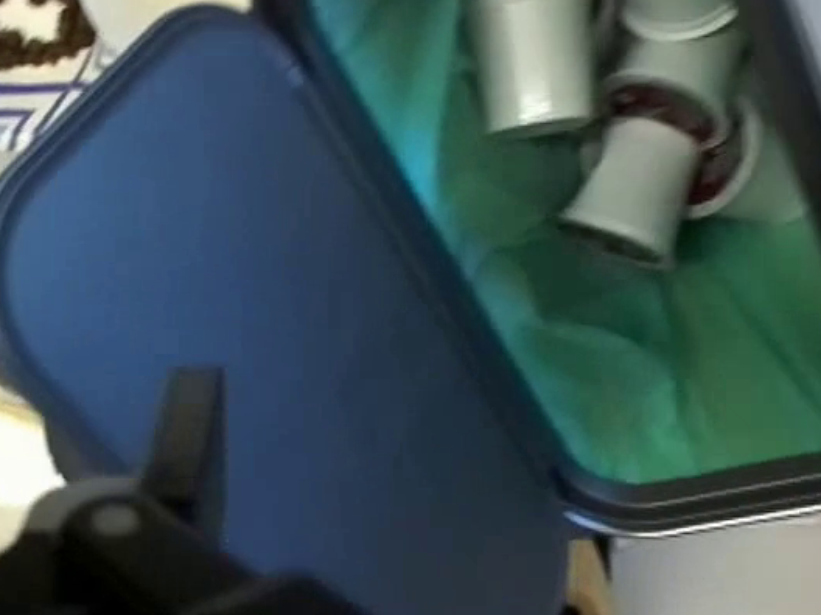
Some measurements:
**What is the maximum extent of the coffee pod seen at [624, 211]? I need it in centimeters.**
5.1 centimeters.

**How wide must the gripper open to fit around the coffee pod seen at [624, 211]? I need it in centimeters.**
3.6 centimeters.

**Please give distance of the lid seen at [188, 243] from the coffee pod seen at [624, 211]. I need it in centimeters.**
20.6 centimeters.

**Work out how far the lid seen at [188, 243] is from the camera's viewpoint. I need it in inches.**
10.6 inches.

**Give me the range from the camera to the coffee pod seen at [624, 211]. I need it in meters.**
0.417 meters.

